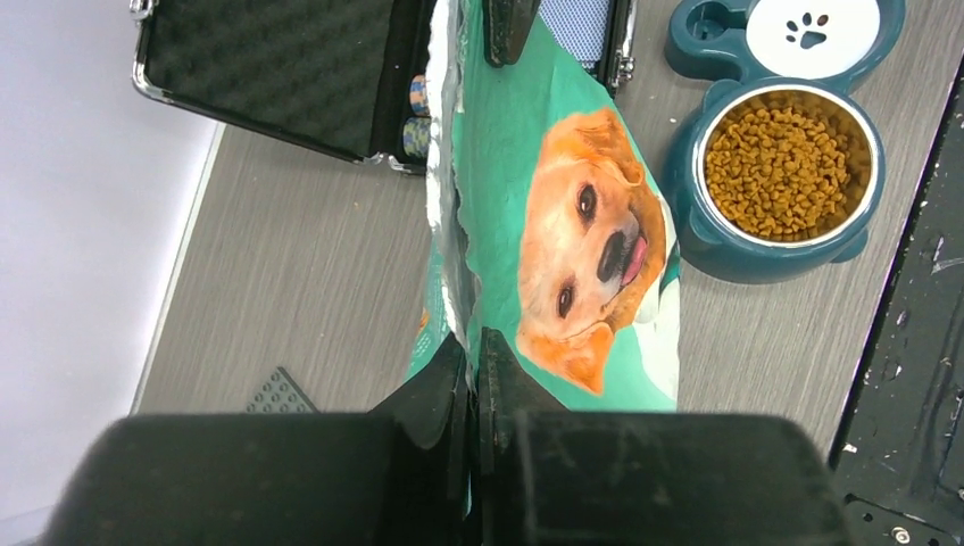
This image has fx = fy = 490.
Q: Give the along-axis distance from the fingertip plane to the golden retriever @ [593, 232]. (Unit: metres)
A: 0.055 metres along the approach axis.
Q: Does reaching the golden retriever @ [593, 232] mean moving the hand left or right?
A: Right!
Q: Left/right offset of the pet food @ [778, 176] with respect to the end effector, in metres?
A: My estimate is 0.218 metres to the right.
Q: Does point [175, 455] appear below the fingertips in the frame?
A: Yes.
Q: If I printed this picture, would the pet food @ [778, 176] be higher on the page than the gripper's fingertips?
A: Yes.
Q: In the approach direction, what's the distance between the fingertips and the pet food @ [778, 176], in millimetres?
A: 198 millimetres more.
